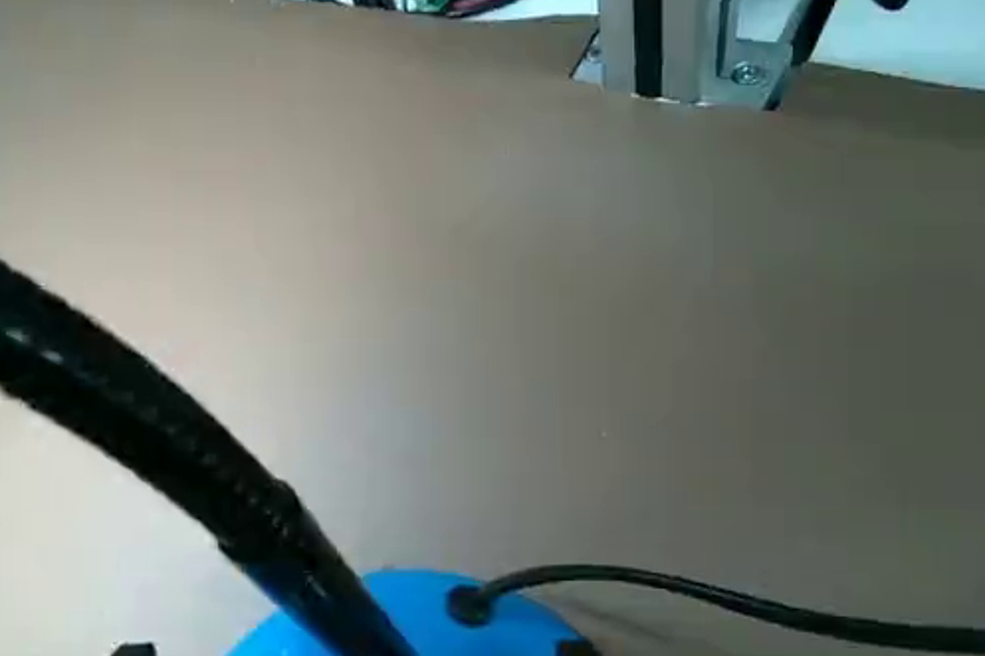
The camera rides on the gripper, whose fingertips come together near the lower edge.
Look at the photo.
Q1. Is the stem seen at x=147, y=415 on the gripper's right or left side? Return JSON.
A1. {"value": "left"}

